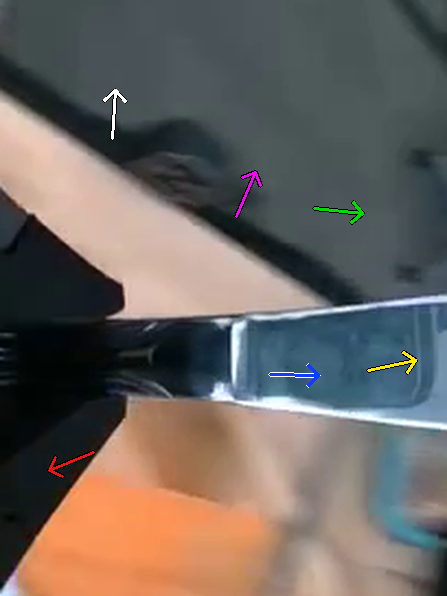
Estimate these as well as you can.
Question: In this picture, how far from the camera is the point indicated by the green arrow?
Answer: 2.131 m.

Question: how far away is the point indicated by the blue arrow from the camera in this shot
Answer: 0.094 m.

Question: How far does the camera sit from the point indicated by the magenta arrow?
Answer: 1.800 m.

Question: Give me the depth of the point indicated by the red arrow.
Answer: 0.080 m.

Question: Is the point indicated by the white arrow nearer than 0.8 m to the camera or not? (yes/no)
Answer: No.

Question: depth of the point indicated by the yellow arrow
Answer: 0.091 m.

